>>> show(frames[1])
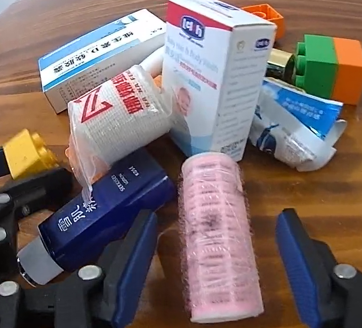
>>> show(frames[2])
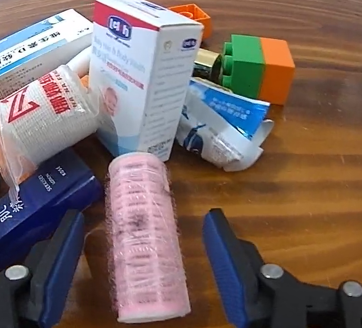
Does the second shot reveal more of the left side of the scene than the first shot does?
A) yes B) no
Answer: B) no
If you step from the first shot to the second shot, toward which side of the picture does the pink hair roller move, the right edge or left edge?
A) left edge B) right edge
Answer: A) left edge
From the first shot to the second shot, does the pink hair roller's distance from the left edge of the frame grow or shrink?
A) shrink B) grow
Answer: A) shrink
